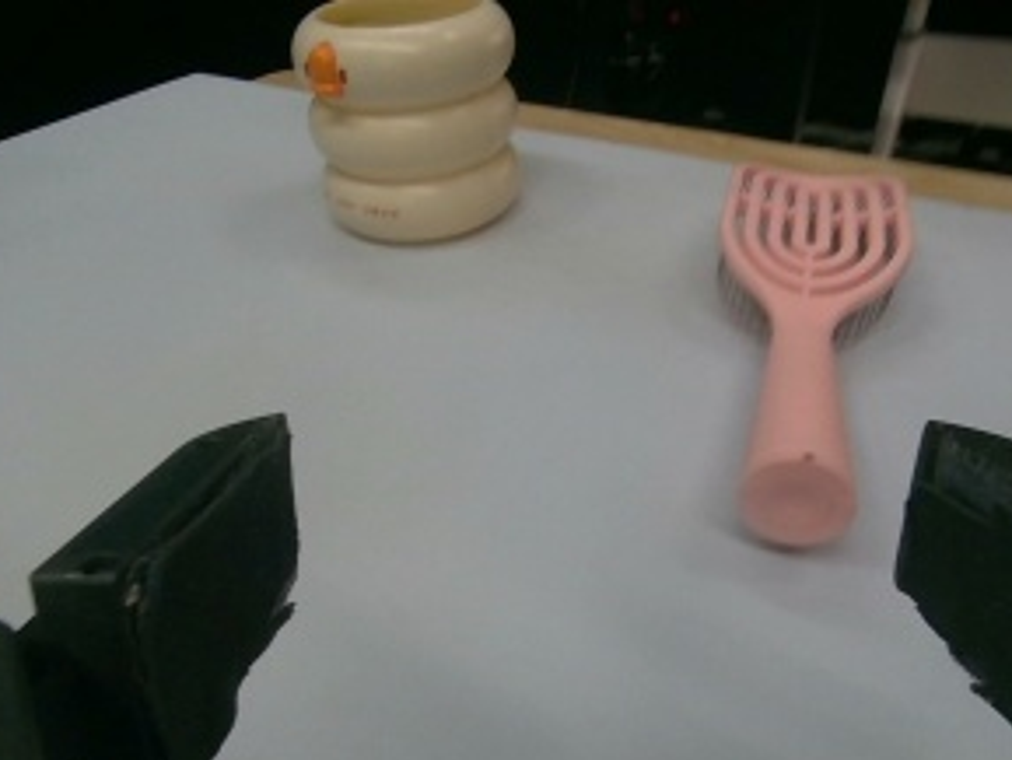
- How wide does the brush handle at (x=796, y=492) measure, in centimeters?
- approx. 2.3 centimeters
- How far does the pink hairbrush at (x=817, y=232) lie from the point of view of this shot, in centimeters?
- approx. 30.5 centimeters
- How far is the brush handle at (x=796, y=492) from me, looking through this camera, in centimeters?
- approx. 20.1 centimeters
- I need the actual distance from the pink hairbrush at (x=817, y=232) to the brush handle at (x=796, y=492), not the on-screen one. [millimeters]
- approx. 148 millimeters
